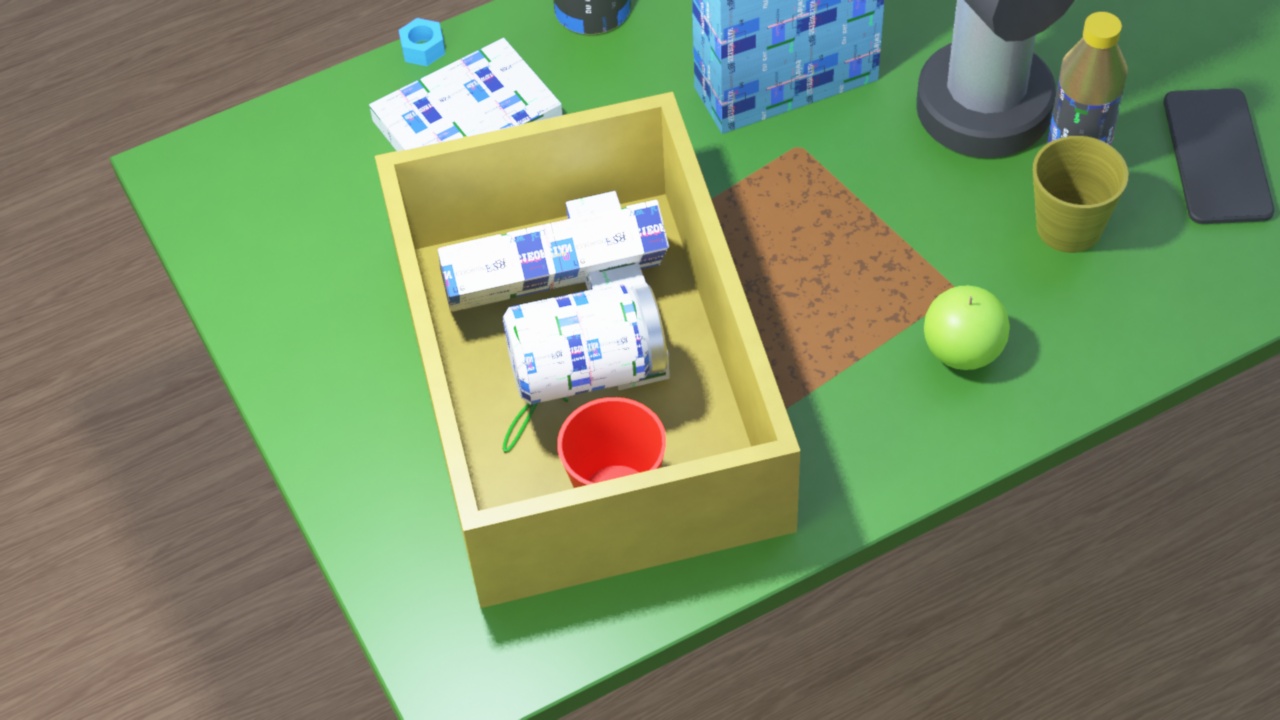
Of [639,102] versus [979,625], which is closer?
[639,102]

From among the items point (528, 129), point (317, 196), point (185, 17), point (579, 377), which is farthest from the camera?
point (185, 17)

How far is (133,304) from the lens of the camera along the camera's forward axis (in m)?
2.88

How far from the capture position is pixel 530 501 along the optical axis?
1.56 m

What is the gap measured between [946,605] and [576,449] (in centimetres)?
101.1

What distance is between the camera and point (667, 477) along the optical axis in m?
1.57

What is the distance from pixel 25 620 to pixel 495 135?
1164 mm

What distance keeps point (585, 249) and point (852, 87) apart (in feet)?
1.17

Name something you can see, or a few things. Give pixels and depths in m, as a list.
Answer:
- phone [1218, 156]: 1.872 m
- cup [1076, 182]: 1.836 m

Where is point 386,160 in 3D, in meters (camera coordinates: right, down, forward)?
(-0.214, -0.168, 1.761)

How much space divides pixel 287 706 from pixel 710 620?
1.03 m

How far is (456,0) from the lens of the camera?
3.19 m

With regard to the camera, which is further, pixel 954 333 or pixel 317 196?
pixel 317 196

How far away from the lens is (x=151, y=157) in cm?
193.4

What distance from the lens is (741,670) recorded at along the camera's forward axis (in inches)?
99.15

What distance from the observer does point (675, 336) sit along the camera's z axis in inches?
70.41

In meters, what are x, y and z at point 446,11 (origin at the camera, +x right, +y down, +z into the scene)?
(-0.294, -0.530, 3.177)

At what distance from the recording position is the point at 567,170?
5.972ft
